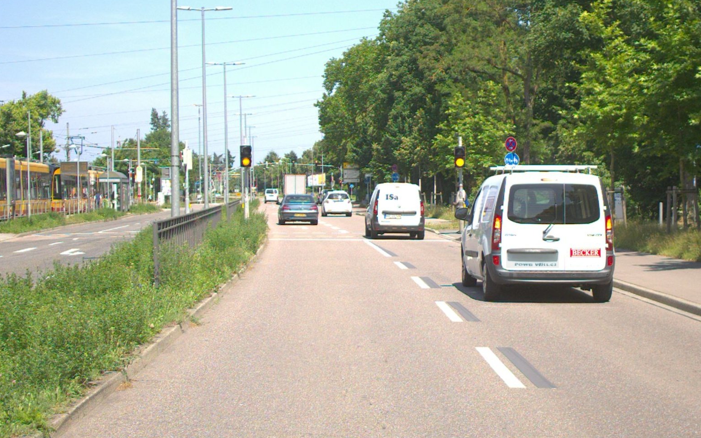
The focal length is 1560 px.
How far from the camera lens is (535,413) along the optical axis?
10.8 m

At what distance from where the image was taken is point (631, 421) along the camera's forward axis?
34.1 ft

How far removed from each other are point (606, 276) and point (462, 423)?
1025cm

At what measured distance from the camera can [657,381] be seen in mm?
12726

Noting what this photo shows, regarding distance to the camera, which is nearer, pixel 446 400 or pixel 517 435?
pixel 517 435

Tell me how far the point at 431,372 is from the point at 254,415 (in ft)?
9.19

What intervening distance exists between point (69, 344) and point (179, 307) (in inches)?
222

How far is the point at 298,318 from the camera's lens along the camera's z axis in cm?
1825

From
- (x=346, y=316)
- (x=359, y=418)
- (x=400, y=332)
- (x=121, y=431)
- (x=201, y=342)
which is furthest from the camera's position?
(x=346, y=316)

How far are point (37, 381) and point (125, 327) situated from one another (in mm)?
3124

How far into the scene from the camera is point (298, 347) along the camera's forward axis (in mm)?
14901

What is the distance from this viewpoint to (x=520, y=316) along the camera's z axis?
61.6 ft

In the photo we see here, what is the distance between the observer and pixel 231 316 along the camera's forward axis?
18212 millimetres

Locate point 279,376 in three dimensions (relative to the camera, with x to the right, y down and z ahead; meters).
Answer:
(-0.58, 1.28, 12.75)

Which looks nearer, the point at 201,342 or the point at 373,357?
the point at 373,357

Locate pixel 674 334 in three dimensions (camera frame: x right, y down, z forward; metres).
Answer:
(3.51, 1.24, 16.81)

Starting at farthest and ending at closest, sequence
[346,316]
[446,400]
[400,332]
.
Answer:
[346,316] → [400,332] → [446,400]

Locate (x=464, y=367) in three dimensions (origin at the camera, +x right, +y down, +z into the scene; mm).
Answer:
(993, 1292, 13577)

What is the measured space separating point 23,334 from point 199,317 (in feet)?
15.4

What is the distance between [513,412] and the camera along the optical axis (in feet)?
35.4

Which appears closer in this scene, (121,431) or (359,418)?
(121,431)

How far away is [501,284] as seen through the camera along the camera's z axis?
20.7m

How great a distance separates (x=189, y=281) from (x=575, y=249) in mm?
5025
